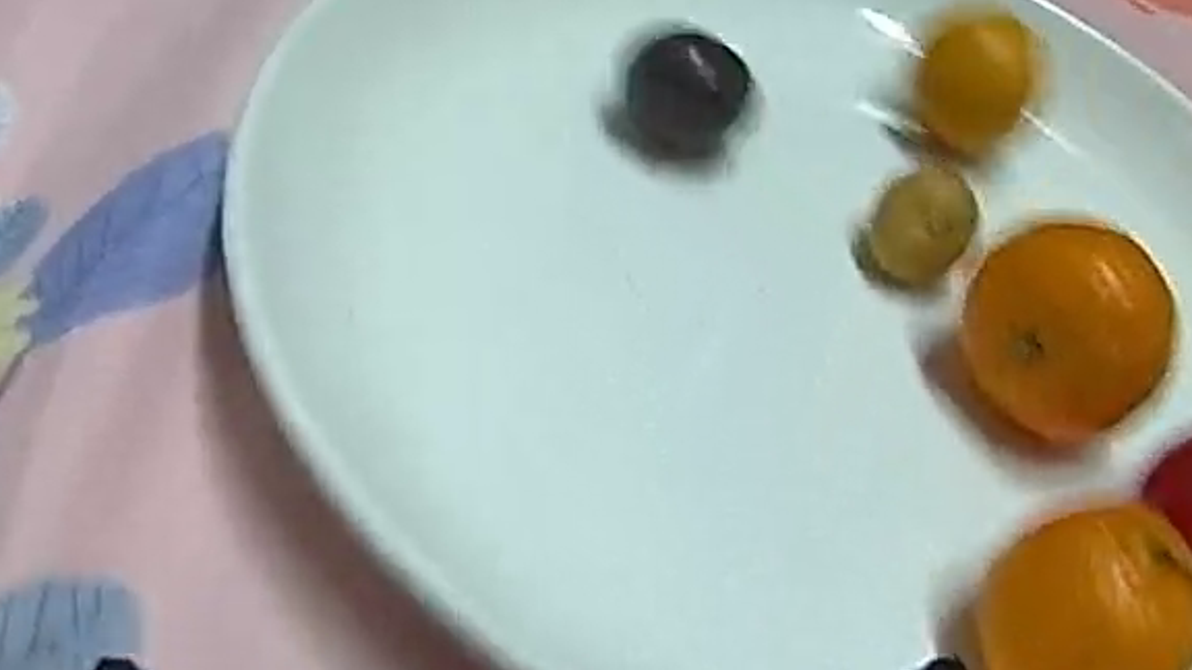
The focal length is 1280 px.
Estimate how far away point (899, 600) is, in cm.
21.6
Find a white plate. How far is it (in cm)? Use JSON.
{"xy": [524, 356], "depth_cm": 24.0}
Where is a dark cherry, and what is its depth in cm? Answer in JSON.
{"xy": [688, 96], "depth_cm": 27.1}
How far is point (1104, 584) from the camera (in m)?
0.18
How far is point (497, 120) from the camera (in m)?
0.28
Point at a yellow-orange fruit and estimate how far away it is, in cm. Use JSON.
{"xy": [977, 77], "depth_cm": 29.1}
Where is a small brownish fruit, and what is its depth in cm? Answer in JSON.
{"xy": [917, 226], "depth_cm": 26.1}
